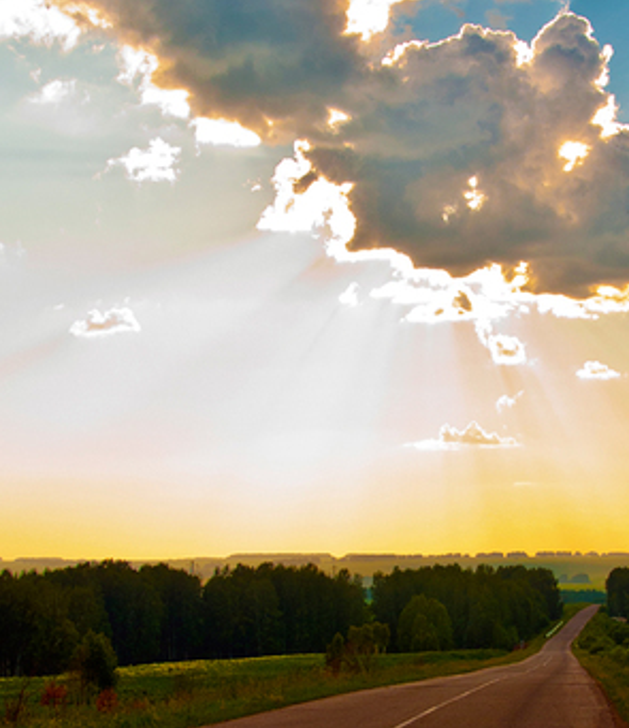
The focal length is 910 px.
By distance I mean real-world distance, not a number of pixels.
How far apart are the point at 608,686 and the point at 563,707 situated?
43.9 ft

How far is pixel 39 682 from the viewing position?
72243 millimetres

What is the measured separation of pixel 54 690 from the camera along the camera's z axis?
94.7 feet

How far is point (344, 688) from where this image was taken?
3337cm

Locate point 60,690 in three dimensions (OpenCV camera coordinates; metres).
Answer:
(-7.43, 9.76, 28.95)

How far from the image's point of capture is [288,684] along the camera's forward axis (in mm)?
33501

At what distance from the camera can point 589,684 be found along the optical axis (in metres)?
39.7

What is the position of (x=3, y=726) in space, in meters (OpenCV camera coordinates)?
(-5.81, 6.89, 18.56)

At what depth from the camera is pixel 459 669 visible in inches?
2245

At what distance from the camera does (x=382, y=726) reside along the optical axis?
1961 centimetres

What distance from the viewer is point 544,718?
22.5 metres

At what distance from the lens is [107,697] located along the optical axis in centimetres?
2637

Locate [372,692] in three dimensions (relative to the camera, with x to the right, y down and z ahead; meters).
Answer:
(2.17, 11.54, 32.61)

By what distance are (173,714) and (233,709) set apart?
1.79 m
